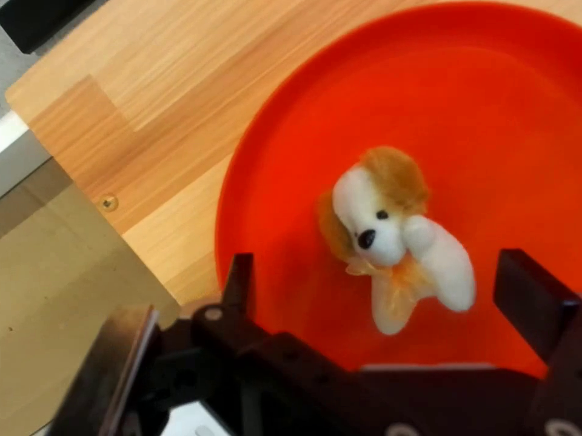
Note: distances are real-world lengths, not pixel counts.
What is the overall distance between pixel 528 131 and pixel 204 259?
0.479 feet

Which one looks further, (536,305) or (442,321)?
(442,321)

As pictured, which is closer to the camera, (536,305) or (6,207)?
(536,305)

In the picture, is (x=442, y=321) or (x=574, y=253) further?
(x=442, y=321)

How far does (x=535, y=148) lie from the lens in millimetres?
170

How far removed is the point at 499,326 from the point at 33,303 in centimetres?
29.4

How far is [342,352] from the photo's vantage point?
20.1 cm

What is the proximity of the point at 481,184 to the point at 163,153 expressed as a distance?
133 millimetres

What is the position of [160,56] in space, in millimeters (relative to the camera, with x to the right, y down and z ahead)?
(-53, -66, 183)

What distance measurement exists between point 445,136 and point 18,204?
0.261m

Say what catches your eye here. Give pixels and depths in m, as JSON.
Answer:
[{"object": "orange-red plate", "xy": [538, 181], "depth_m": 0.172}]

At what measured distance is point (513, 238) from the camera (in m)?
0.176

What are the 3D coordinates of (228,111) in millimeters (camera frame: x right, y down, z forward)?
(-26, -45, 187)

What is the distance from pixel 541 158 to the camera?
17.0 cm

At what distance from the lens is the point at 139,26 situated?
7.09 inches

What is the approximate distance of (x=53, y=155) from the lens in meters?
0.195

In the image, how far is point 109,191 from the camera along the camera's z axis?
19.8 cm

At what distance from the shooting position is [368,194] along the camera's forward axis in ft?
0.496
